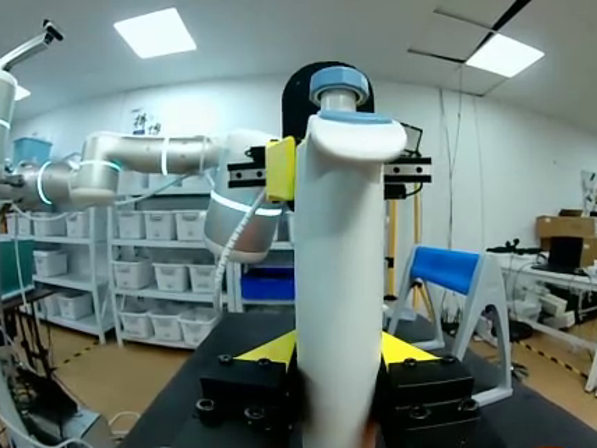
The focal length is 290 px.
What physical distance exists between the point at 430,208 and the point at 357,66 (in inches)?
62.47

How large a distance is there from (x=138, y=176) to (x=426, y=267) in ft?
7.891

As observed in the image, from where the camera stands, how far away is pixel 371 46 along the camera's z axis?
7.138 ft

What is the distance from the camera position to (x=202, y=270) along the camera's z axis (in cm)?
224.3

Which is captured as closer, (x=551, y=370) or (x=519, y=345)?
(x=551, y=370)

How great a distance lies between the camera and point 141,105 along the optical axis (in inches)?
109.98

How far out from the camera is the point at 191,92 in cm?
278.2

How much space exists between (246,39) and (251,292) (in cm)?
206.6

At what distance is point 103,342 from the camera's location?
219.7 cm

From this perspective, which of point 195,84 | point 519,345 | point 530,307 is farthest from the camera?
point 195,84

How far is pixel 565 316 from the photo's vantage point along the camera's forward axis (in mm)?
1908

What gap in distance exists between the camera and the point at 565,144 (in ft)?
8.866

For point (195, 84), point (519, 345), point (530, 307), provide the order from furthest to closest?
1. point (195, 84)
2. point (530, 307)
3. point (519, 345)

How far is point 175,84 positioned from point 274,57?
1181mm

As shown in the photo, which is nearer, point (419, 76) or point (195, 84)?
point (419, 76)

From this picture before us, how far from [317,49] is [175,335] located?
2721mm

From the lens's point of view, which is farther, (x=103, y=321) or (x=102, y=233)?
(x=102, y=233)

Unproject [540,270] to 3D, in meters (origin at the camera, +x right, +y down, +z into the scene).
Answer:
(1.747, 0.342, 1.595)

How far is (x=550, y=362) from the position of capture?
1.465 meters

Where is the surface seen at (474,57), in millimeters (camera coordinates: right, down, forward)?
(1546, -1541, 2013)

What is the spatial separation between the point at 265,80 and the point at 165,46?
1.112m

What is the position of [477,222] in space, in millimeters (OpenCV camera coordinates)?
(1881, -18, 2700)

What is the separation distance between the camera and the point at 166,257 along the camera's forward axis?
2.660 m
